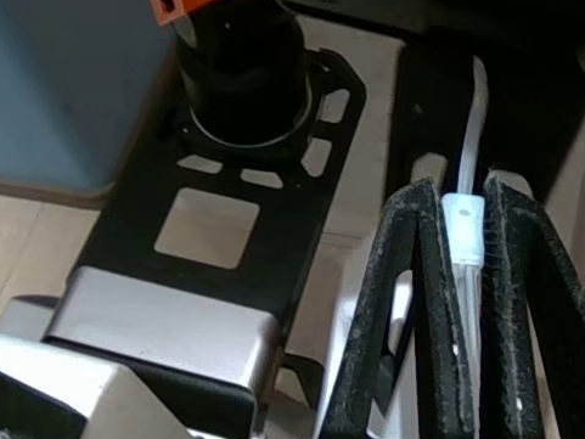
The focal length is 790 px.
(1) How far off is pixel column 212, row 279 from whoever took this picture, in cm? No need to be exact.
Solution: Estimated at 53 centimeters.
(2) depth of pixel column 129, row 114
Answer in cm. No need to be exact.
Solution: It's 126 centimeters away.
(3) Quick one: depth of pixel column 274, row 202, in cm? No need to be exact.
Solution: It's about 56 centimeters away.
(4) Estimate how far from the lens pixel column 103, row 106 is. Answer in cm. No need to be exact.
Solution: Close to 120 centimeters.
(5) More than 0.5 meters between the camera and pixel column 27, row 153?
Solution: yes
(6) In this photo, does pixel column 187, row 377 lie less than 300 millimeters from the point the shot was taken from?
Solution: no
